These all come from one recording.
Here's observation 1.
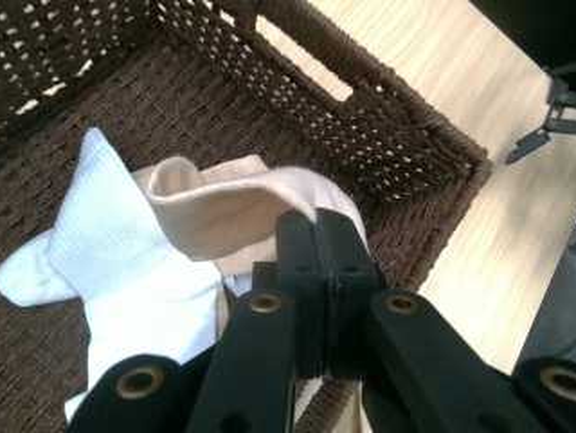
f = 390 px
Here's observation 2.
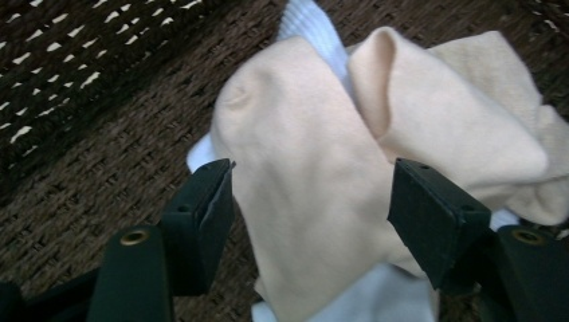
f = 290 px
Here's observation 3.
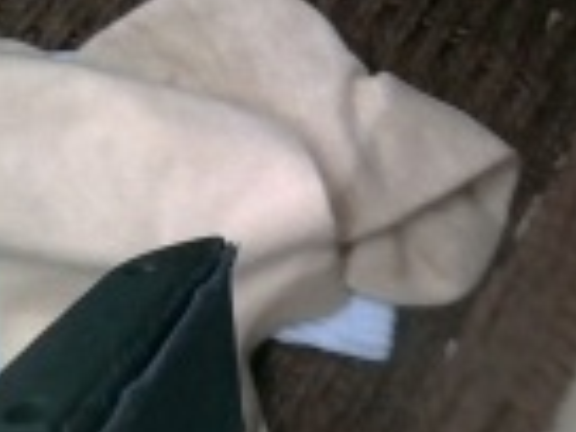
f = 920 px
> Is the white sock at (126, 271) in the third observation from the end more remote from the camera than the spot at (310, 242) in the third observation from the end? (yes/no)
yes
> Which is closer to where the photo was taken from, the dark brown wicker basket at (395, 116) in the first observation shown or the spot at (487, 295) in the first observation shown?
The dark brown wicker basket at (395, 116) in the first observation shown, it seems.
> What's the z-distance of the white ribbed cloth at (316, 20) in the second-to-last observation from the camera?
Depth: 0.147 meters.
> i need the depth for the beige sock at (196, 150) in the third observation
Somewhere near 0.228 meters.
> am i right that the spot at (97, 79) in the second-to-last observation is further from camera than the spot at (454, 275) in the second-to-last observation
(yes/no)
yes
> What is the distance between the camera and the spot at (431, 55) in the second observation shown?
Roughly 0.130 meters.
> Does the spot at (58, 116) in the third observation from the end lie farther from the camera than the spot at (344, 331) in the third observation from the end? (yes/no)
yes
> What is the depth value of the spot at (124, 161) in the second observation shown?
Approximately 0.172 meters.
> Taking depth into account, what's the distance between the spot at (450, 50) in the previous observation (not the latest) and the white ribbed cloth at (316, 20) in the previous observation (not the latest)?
Just about 0.077 meters.
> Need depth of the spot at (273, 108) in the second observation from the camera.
It's about 0.135 meters away.
